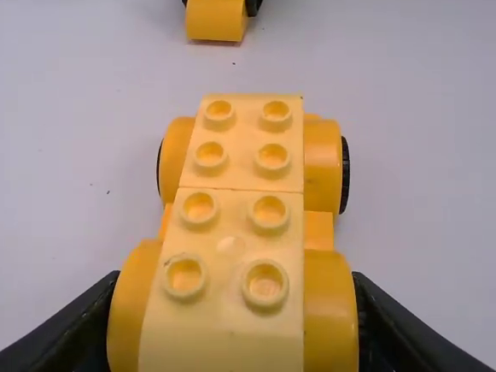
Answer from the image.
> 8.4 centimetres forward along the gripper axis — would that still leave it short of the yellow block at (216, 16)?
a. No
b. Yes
b.
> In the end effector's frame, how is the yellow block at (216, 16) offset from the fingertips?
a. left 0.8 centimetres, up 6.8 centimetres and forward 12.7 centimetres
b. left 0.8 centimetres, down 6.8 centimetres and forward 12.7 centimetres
a.
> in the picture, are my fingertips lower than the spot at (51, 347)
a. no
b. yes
a.
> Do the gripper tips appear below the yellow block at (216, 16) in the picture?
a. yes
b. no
a.
